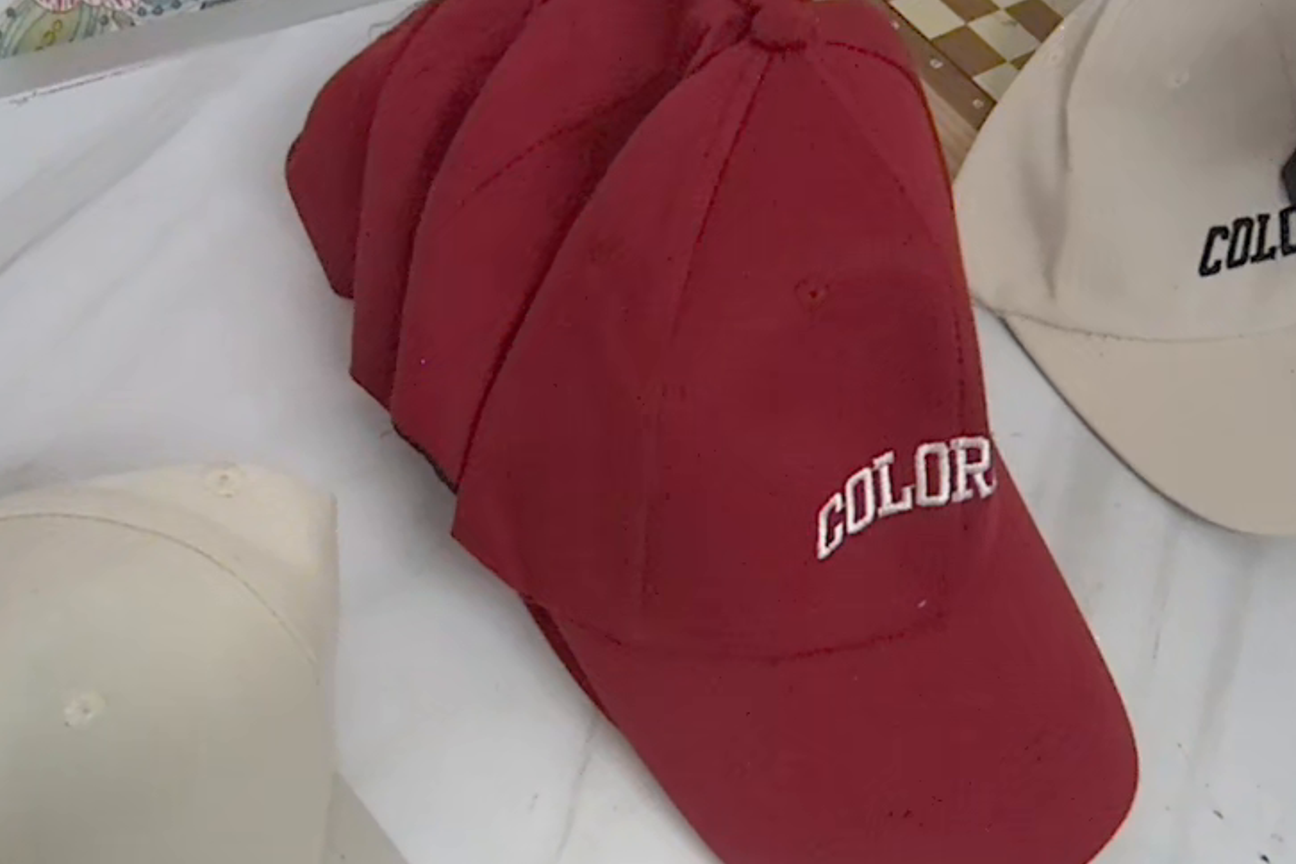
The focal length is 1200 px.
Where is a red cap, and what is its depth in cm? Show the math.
Pixel: (743, 507)
Endpoints: (508, 584), (987, 427)
Size in pixels = √((987 − 508)² + (584 − 427)²) = 504 px
Actual size ≈ 13.1 cm
Distance = focal length × actual size / size in pixels = 1200 × 13.1 / 504 = 31.2 cm
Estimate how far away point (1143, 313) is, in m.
0.462
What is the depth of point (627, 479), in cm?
29.9
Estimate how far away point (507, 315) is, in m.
0.318
